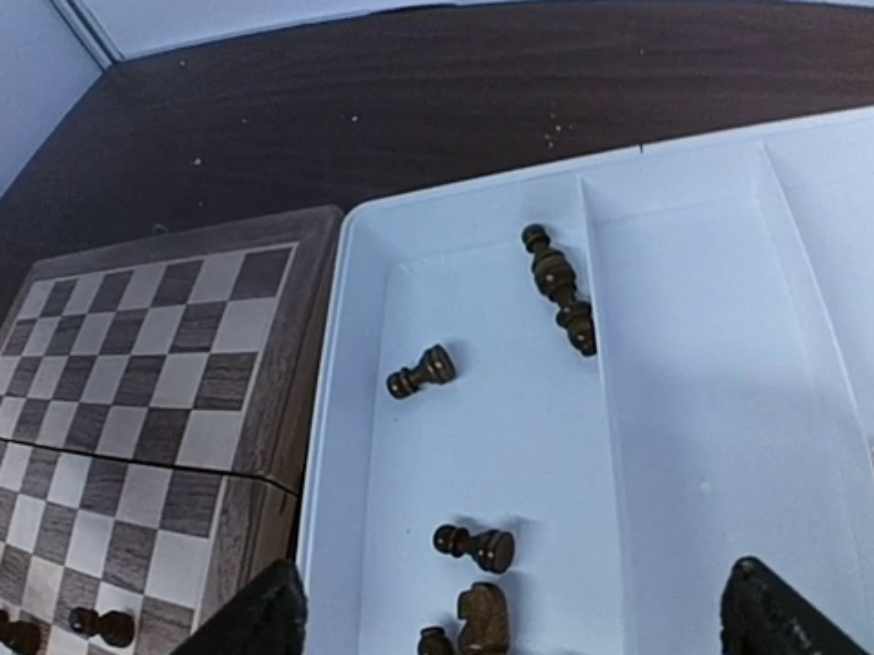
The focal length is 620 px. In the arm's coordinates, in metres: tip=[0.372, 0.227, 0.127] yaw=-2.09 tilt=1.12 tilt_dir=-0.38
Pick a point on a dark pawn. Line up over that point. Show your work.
Dark pawn: at (493, 548)
Spot straight below the gripper: (608, 642)
Gap right in the image ≈ -0.035 m
Gap up in the image ≈ 0.034 m
Image right, in the arm's axes = (cos(yaw), sin(yaw)) = (cos(-2.09), sin(-2.09)) = (-0.496, -0.868)
Image up, in the arm's axes = (-sin(yaw), cos(yaw)) = (0.868, -0.496)
Move = gap right × image right + gap up × image up = -0.035 × (-0.496, -0.868) + 0.034 × (0.868, -0.496) = (0.047, 0.014) m
New position = tip + move = (0.372, 0.227) + (0.047, 0.014) = (0.419, 0.241) m
Distance to move = √(0.047² + 0.014²) = 0.049 m
Lined up already (within 0.02 m)? 0.049 ≥ 0.02, so no
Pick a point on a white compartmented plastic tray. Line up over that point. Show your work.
White compartmented plastic tray: at (790, 281)
Spot straight below the gripper: (608, 642)
Gap right in the image ≈ 0.087 m
Gap up in the image ≈ 0.124 m
Image right, in the arm's axes = (cos(yaw), sin(yaw)) = (cos(-2.09), sin(-2.09)) = (-0.496, -0.868)
Image up, in the arm's axes = (-sin(yaw), cos(yaw)) = (0.868, -0.496)
Move = gap right × image right + gap up × image up = 0.087 × (-0.496, -0.868) + 0.124 × (0.868, -0.496) = (0.064, -0.137) m
New position = tip + move = (0.372, 0.227) + (0.064, -0.137) = (0.436, 0.090) m
Distance to move = √(0.064² + (-0.137)²) = 0.151 m
Lined up already (within 0.02 m)? 0.151 ≥ 0.02, so no
